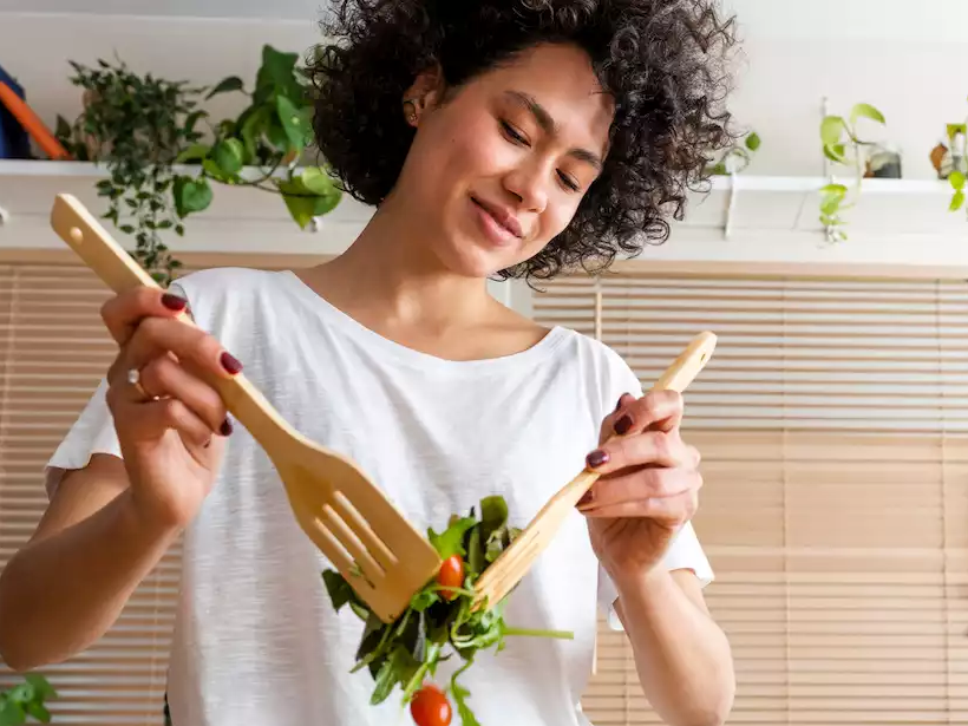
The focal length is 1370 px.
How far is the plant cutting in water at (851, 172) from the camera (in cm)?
242.8
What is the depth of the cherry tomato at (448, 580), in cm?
62.0
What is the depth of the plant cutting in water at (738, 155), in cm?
249.4
